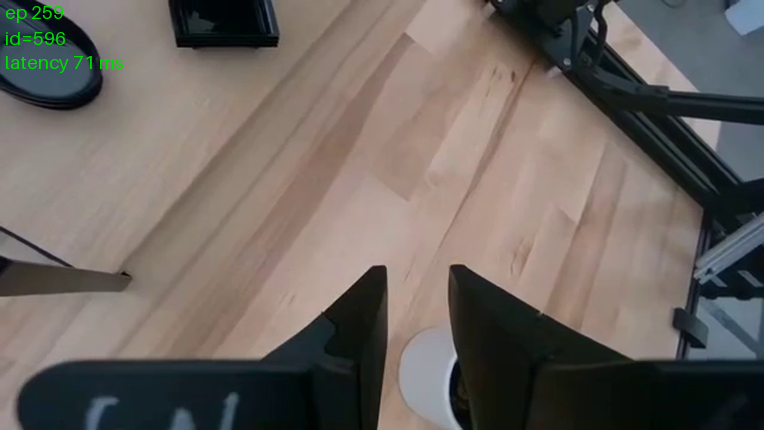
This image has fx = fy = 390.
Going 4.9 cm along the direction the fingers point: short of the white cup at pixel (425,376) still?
yes
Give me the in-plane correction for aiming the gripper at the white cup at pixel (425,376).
1.8 cm to the right; 14.2 cm down
